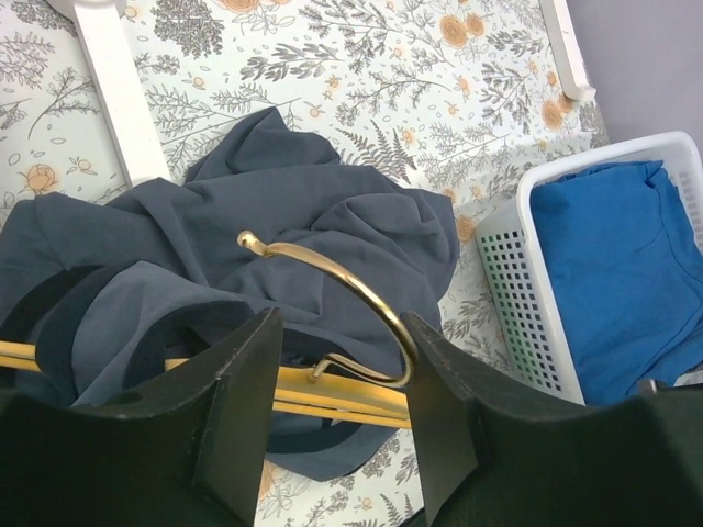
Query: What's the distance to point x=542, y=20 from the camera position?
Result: 59.5 centimeters or so.
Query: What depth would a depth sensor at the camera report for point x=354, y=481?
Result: Roughly 39.0 centimeters.
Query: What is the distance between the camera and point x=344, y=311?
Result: It's roughly 33.5 centimeters from the lens.
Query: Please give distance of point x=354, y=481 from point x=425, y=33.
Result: 48.2 centimeters
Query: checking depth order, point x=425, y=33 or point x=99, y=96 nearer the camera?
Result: Point x=99, y=96 is closer to the camera.
